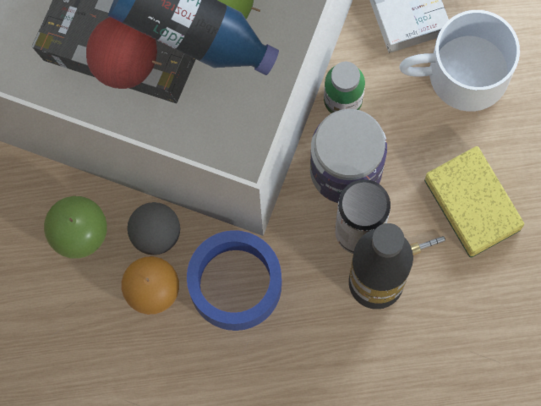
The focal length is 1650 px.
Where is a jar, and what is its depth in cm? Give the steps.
Position in the image: (347, 151)
Endpoints: (310, 156), (385, 156)
Span in pixels = 385 − 310 = 75 px
Physical span ≈ 7.9 cm
Distance = focal length × physical span / span in pixels = 1650 × 7.9 / 75 = 173.8 cm
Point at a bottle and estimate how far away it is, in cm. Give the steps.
Position in the image: (344, 87)
Endpoints: (325, 87), (364, 87)
Span in pixels = 364 − 325 = 39 px
Physical span ≈ 4.2 cm
Distance = focal length × physical span / span in pixels = 1650 × 4.2 / 39 = 177.7 cm
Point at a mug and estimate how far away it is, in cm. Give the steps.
Position in the image: (470, 60)
Endpoints: (439, 96), (496, 15)
Span in pixels = √((496 − 439)² + (96 − 15)²) = 99 px
Physical span ≈ 11.2 cm
Distance = focal length × physical span / span in pixels = 1650 × 11.2 / 99 = 186.7 cm
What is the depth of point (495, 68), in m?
1.83
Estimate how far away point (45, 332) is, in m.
1.78
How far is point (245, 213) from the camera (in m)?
1.72
